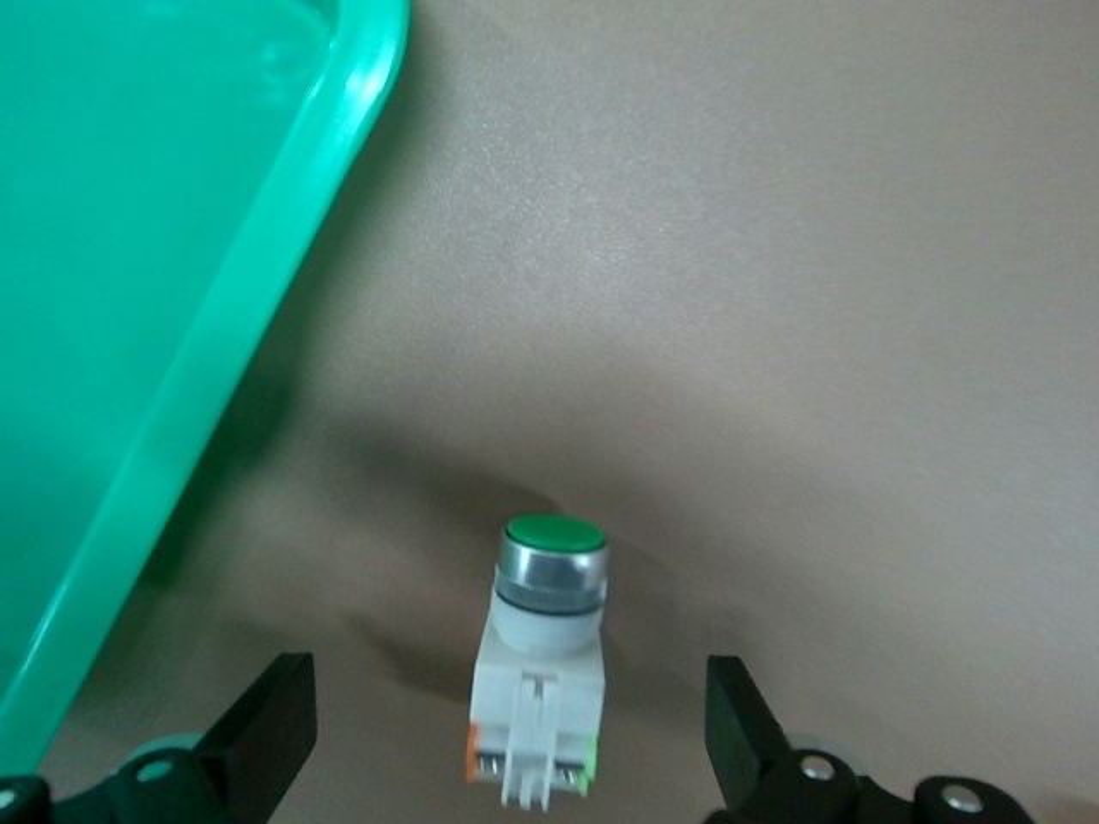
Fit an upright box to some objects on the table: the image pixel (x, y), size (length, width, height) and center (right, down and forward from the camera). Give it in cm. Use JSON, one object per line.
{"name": "green push button switch", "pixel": [543, 533], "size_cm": [2.2, 0.2, 3.3], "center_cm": [0.2, 2.8, 16.2]}

